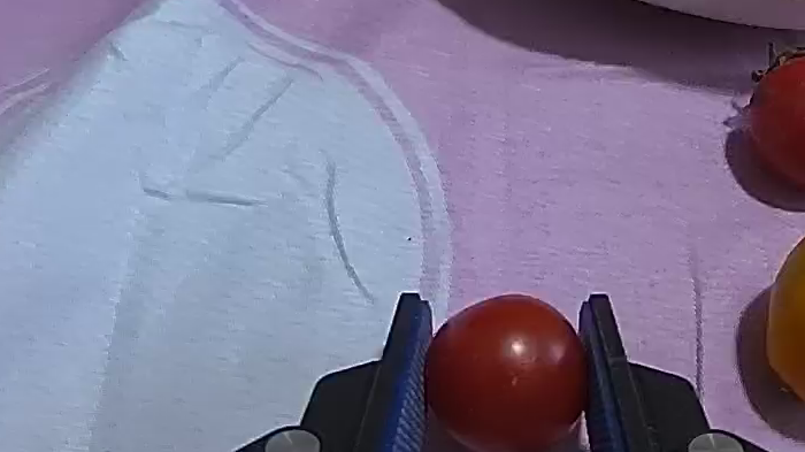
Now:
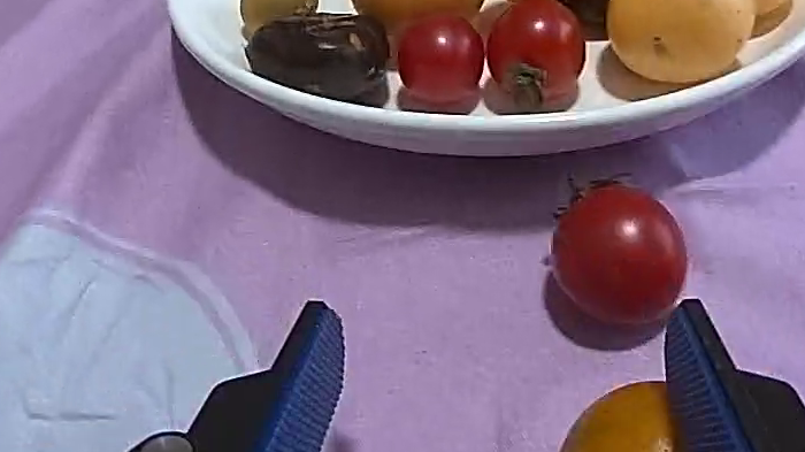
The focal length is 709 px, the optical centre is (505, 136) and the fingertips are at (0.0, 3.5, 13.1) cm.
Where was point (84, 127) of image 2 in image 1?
out of view
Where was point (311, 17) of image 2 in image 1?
out of view
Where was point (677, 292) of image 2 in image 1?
out of view
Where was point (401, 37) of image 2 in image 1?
out of view
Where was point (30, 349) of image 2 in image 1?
[161, 115]
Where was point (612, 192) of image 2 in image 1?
out of view
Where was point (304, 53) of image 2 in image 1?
out of view
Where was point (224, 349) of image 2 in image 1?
[397, 146]
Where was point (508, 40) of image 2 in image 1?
out of view
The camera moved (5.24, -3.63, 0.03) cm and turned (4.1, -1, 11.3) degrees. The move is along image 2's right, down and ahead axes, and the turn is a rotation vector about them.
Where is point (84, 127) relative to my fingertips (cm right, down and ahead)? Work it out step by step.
In image 1: out of view, so can't triangulate
Depth ≈ 21.1 cm
Right of the camera ≈ -14.4 cm
Down from the camera ≈ -0.3 cm
Offset = (right, down, depth) − fingertips = (-14.4, -0.3, 21.1) − (0.0, 3.5, 13.1) = (-14.4, -3.8, 8.0) cm
Would closing now pinch that exact spot? no
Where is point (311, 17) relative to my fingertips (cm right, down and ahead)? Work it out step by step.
In image 1: out of view, so can't triangulate
Depth ≈ 20.0 cm
Right of the camera ≈ -5.7 cm
Down from the camera ≈ -3.5 cm
Offset = (right, down, depth) − fingertips = (-5.7, -3.5, 20.0) − (0.0, 3.5, 13.1) = (-5.7, -7.0, 6.9) cm
Would closing now pinch that exact spot? no
